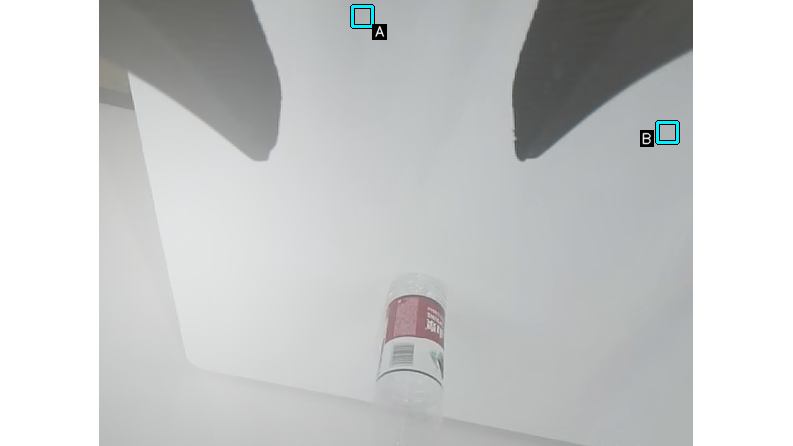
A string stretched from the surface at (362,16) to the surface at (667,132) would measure 25.3 cm.
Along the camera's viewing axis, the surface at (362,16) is 33.5 cm out.
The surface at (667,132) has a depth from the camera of 36.3 cm.
